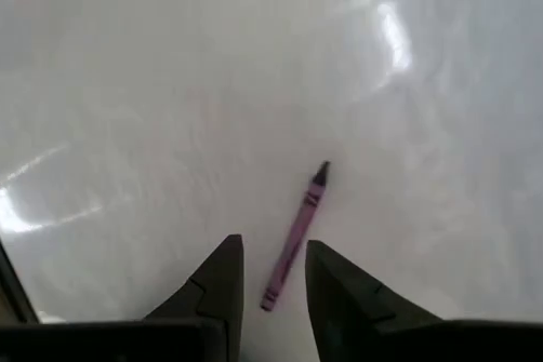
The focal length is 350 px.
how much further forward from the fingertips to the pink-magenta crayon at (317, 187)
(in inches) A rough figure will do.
3

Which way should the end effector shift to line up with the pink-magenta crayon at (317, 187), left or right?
right

